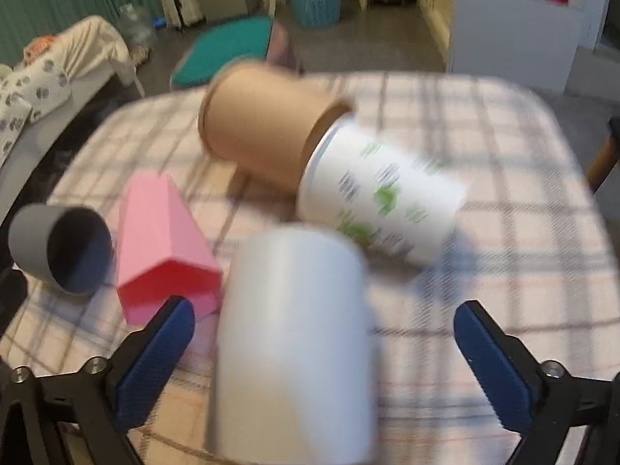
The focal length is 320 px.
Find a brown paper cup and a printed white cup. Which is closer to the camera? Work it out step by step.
Brown paper cup: pixel (265, 132), depth ~ 19.3 cm
Printed white cup: pixel (380, 198), depth ~ 16.0 cm
Depths: 16.0 < 19.3
Closer: printed white cup
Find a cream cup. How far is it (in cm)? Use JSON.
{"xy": [293, 346], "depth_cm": 11.0}
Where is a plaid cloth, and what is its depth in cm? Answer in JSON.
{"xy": [505, 152], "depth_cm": 24.1}
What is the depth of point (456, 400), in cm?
13.7
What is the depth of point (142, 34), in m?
2.13
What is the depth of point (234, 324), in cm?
12.1
